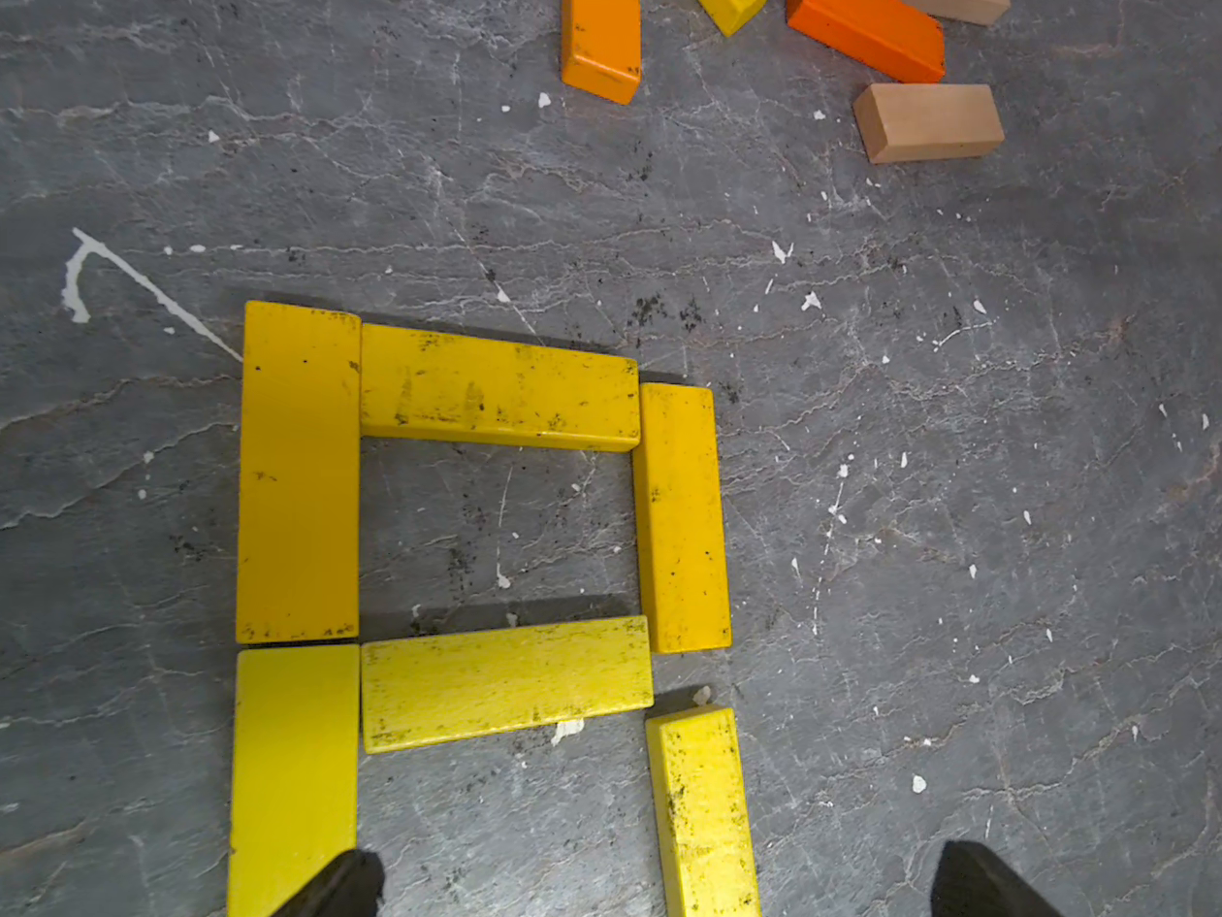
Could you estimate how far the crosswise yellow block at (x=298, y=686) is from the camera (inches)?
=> 6.9 in
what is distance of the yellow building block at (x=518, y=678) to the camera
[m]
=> 0.201 m
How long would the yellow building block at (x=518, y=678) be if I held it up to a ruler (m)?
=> 0.088 m
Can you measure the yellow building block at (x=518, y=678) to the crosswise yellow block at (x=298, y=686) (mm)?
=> 60 mm
